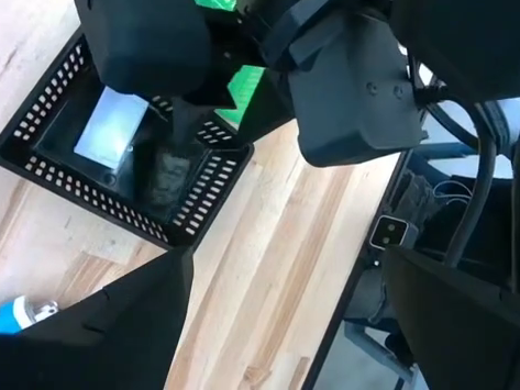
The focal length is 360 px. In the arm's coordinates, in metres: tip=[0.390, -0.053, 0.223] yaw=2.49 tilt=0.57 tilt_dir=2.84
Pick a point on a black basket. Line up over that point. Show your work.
Black basket: pixel (18, 152)
Going straight down, the gripper lands at: (133, 179)
Gap right in the image ≈ -0.080 m
Gap up in the image ≈ 0.028 m
Image right, in the arm's axes = (cos(yaw), sin(yaw)) = (cos(2.49), sin(2.49)) = (-0.795, 0.606)
Image up, in the arm's axes = (-sin(yaw), cos(yaw)) = (-0.606, -0.795)
Move = gap right × image right + gap up × image up = -0.080 × (-0.795, 0.606) + 0.028 × (-0.606, -0.795) = (0.047, -0.071) m
New position = tip + move = (0.390, -0.053) + (0.047, -0.071) = (0.437, -0.124) m
Length of the move = √(0.047² + (-0.071)²) = 0.085 m
Lined up before moving (within 0.02 m)? 0.085 ≥ 0.02, so no
